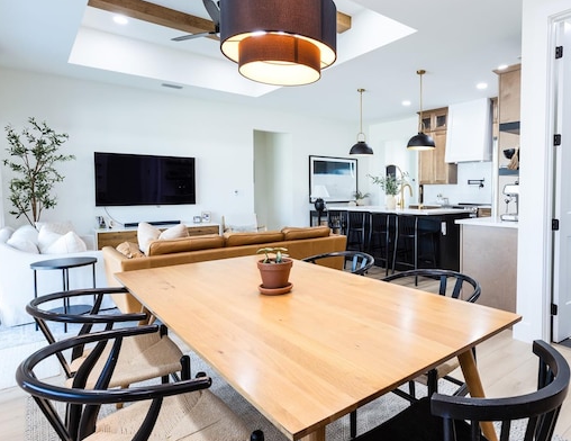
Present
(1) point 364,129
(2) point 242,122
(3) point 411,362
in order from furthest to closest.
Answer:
(1) point 364,129
(2) point 242,122
(3) point 411,362

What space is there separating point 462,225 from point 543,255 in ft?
3.07

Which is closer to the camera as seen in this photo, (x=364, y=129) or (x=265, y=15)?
(x=265, y=15)

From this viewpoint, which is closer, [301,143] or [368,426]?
[368,426]

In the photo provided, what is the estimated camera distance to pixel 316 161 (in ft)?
25.9

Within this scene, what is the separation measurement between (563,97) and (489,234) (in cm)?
127

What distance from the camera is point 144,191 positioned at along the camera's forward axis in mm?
5961

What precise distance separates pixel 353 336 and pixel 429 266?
14.3 ft

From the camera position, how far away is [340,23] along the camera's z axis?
13.6 ft

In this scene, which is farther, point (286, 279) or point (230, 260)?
point (230, 260)

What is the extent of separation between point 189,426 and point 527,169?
2811mm

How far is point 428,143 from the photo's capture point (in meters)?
5.18

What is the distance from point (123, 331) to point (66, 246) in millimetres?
2888

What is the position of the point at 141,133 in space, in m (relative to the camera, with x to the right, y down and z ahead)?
(-2.29, -1.40, 5.93)

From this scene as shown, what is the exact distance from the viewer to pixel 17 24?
11.5 feet

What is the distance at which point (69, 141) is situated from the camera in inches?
212

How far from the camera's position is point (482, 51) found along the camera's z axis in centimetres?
401

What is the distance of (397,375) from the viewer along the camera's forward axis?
95 cm

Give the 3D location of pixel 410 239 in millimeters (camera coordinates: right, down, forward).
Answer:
(1815, 262, 5266)

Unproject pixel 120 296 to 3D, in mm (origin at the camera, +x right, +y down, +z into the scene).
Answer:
(-1398, 641, 3247)

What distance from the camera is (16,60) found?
455cm

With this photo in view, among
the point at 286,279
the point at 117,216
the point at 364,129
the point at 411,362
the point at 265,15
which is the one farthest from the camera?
the point at 364,129

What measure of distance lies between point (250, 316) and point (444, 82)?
16.9 feet
